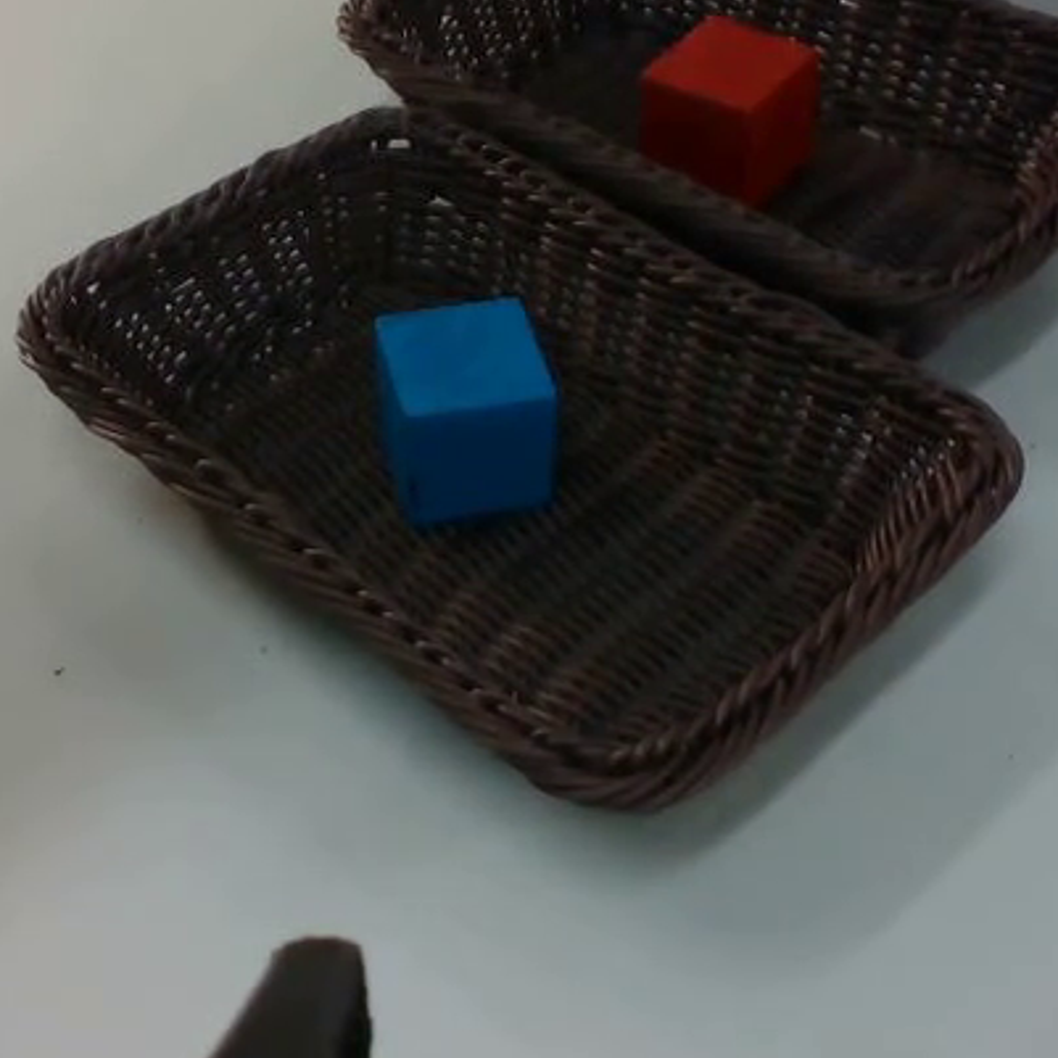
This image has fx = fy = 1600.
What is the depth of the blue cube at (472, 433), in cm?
52.6
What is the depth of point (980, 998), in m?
0.429
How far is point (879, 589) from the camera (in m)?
0.442
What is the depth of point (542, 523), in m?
0.534
